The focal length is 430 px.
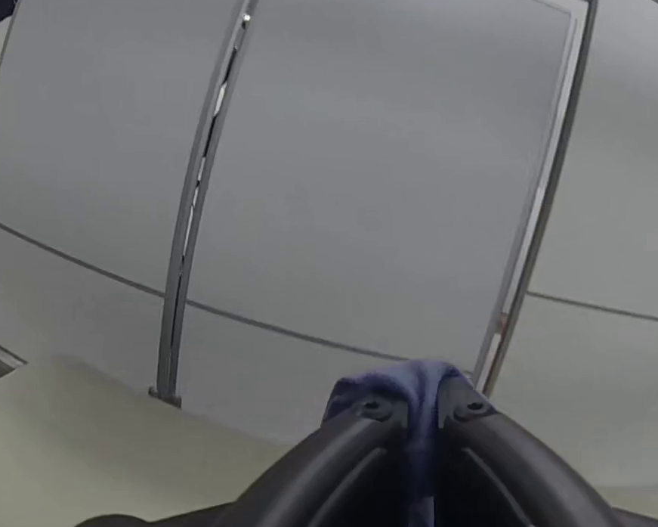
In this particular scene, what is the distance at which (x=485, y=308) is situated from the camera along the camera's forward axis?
4.143 ft

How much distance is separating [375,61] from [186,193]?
678mm

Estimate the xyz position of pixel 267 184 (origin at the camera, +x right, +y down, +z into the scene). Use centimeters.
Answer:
(-18.3, -22.2, 122.7)

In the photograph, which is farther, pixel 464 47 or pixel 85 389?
pixel 464 47

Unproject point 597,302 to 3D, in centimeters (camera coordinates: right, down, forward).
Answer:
(86.2, 15.5, 121.3)

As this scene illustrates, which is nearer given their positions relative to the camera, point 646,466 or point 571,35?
point 571,35

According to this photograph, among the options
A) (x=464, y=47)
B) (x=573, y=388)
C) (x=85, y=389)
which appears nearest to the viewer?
(x=85, y=389)

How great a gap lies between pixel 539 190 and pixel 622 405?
2.956 ft

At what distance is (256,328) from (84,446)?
2.149 feet

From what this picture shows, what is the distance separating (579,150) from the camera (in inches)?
43.76

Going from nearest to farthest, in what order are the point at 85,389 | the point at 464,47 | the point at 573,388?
the point at 85,389 → the point at 464,47 → the point at 573,388

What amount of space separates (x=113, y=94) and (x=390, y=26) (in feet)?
2.920

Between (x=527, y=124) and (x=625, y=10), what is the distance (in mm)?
560

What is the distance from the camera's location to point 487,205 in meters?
1.193

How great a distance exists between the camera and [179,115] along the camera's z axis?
120.0cm

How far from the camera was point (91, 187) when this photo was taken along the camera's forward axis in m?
1.270

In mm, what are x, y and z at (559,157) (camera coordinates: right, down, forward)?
(691, -311, 1134)

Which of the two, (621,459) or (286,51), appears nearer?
(286,51)

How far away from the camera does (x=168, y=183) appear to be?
124.6 centimetres

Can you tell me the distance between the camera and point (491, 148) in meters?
1.155

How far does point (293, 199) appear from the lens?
1.231 meters

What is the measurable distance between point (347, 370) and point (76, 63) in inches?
52.34

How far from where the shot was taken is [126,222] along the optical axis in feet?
4.209
